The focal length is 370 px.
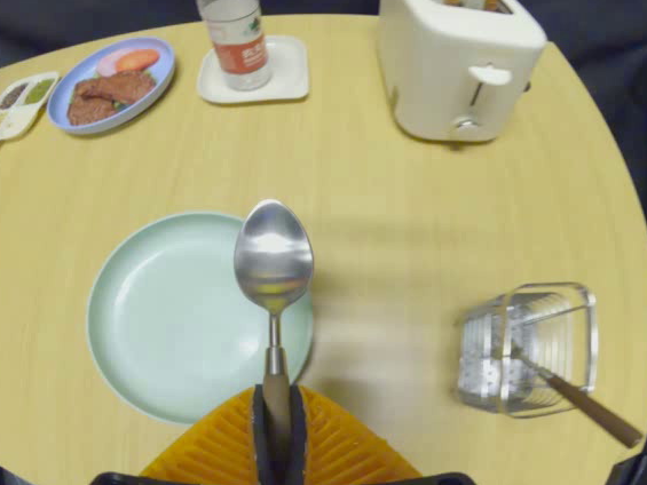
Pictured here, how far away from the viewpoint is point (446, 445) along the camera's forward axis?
0.26 meters

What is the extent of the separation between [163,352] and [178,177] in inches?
8.22

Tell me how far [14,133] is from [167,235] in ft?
1.19

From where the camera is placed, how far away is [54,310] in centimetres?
29.9

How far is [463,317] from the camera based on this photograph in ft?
0.99

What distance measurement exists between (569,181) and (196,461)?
1.531 feet

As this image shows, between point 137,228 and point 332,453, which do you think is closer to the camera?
point 332,453

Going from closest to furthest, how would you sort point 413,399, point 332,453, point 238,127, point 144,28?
1. point 332,453
2. point 413,399
3. point 238,127
4. point 144,28

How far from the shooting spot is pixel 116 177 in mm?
366

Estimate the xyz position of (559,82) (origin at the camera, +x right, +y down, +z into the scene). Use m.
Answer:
(0.382, -0.279, 0.437)

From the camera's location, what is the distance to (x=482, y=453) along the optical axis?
0.25 meters

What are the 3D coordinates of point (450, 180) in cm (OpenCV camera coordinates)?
(13.6, -7.4, 37.0)

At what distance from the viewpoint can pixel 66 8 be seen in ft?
1.48

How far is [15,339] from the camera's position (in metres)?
0.28

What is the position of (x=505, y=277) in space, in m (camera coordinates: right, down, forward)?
(0.178, 0.040, 0.326)

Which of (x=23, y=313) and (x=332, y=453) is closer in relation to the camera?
(x=332, y=453)

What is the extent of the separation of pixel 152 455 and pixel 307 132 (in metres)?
0.41

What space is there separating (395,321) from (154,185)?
0.29 meters

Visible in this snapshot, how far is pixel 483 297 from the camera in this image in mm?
320

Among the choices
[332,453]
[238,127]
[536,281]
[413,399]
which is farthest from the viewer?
[238,127]

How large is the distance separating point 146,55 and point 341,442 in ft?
1.87

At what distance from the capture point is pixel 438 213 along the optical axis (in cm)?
35.5

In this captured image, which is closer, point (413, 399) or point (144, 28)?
point (413, 399)
